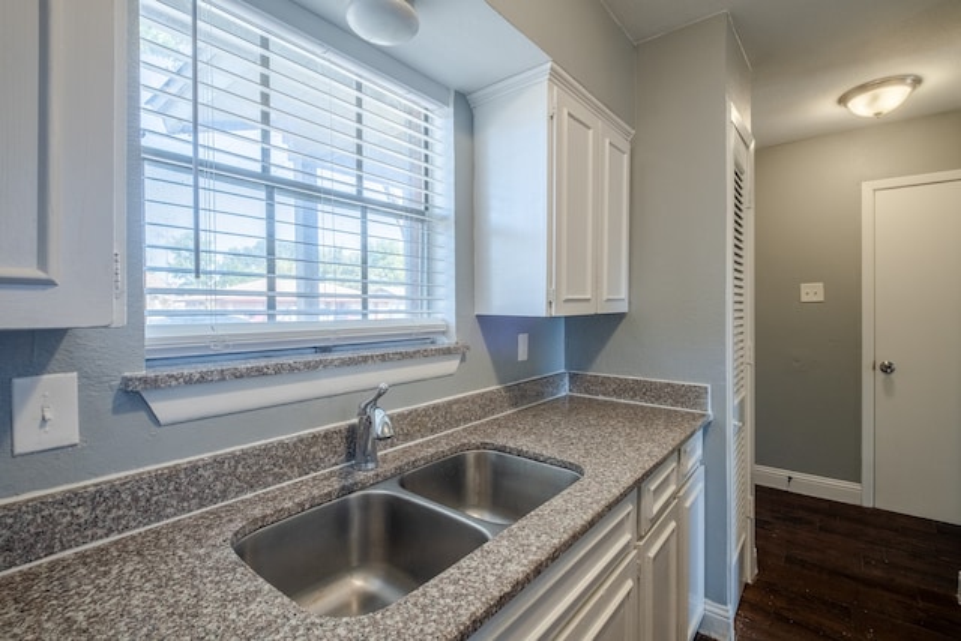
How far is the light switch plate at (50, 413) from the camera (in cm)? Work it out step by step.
Opposite edges: (45, 374), (45, 450)
Physical span ~ 13.2 cm
Apparent span = 450 - 374 = 76 px
Focal length ~ 450 px
Distance = focal length * physical span / apparent span = 450 * 13.2 / 76 = 78.2 cm
